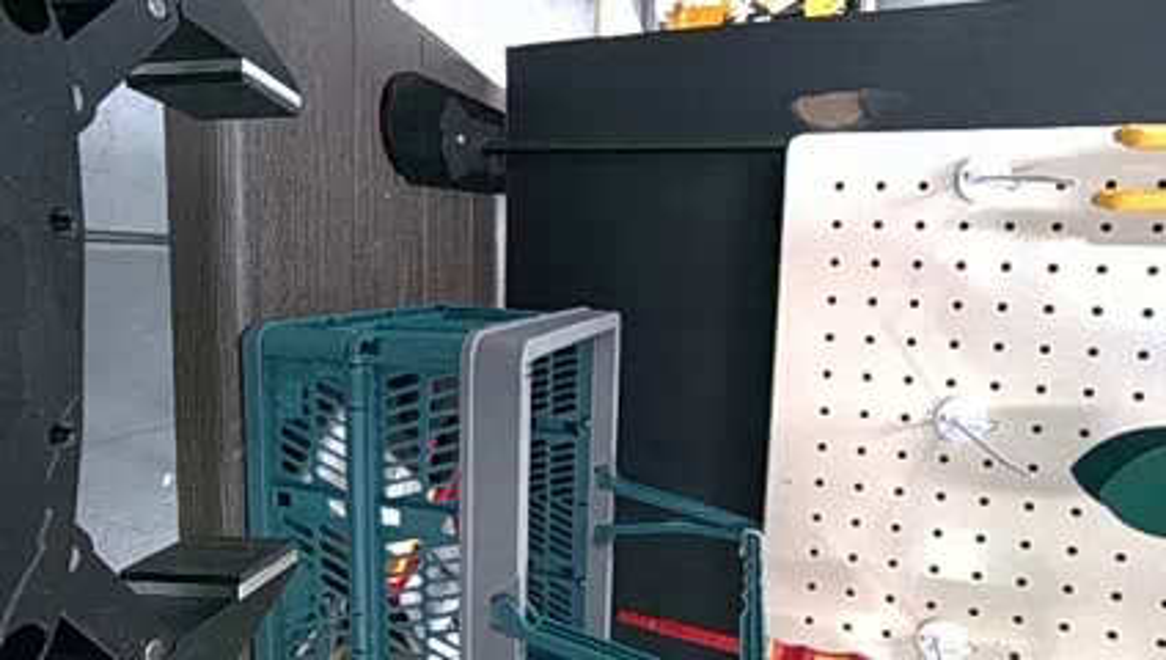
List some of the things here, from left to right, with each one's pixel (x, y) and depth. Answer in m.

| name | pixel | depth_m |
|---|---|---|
| teal plastic basket | [353, 422] | 0.284 |
| white pegboard hook | [958, 419] | 0.437 |
| white pegboard | [961, 323] | 0.436 |
| white pegboard hook | [974, 177] | 0.422 |

